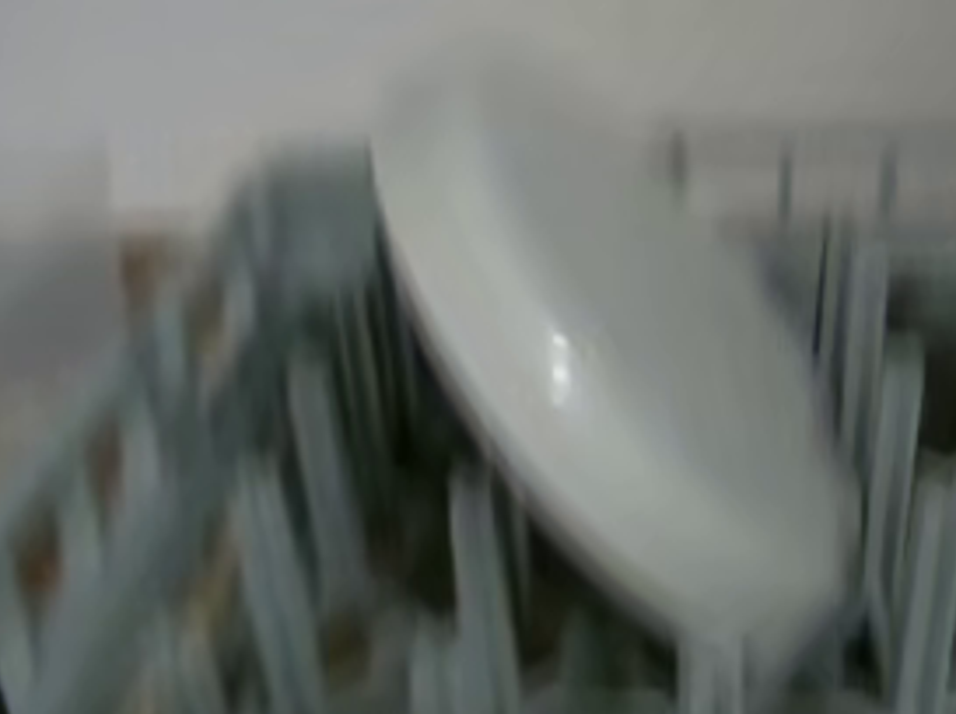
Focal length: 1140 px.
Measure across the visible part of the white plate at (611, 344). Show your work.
Actual span ≈ 16.8 cm
Edge pixels: (412, 80), (819, 624)
Span in pixels = √((819 - 412)² + (624 - 80)²) = 679 px
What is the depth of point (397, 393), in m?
0.422
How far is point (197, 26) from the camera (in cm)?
58.5
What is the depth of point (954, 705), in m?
0.294
